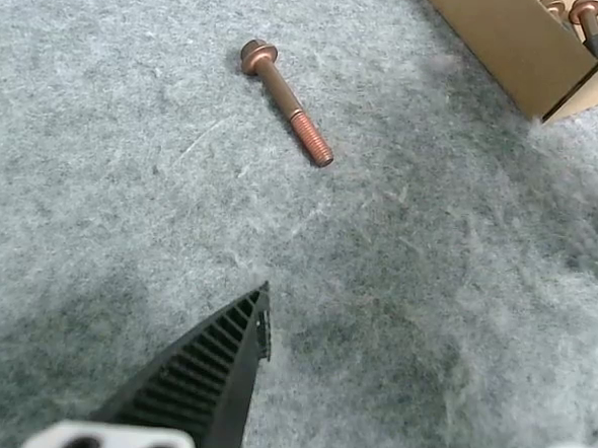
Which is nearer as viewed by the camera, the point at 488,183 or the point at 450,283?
the point at 450,283

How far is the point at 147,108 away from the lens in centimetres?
22.2

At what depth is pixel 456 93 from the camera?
0.274m

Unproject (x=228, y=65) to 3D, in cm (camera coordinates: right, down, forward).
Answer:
(-3.8, -8.6, 24.9)

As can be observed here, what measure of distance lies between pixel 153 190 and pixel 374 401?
0.416 ft

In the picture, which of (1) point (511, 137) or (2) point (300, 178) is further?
(1) point (511, 137)

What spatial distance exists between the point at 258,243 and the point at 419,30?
0.630ft

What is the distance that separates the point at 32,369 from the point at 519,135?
0.868ft

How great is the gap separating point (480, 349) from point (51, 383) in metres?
0.166

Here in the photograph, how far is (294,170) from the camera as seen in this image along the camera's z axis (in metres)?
0.222

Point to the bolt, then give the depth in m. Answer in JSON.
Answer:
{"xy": [286, 103], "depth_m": 0.232}

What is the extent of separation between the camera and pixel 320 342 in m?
0.183

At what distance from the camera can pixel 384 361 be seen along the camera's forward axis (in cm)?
18.4

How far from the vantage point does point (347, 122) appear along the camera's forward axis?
0.245 m

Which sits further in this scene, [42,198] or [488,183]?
[488,183]

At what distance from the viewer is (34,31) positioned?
9.21 inches

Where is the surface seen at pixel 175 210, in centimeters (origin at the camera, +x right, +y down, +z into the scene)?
(-5.3, -0.6, 19.8)

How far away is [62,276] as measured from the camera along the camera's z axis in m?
0.174
